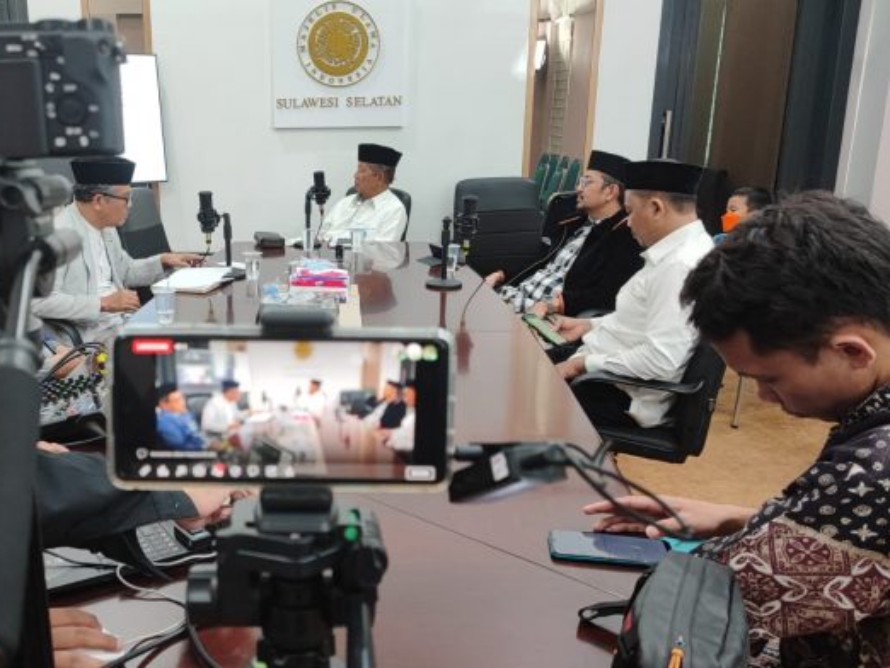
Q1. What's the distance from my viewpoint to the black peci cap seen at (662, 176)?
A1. 10 ft

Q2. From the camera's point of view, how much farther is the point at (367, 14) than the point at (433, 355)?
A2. 13 ft

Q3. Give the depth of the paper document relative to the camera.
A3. 12 ft

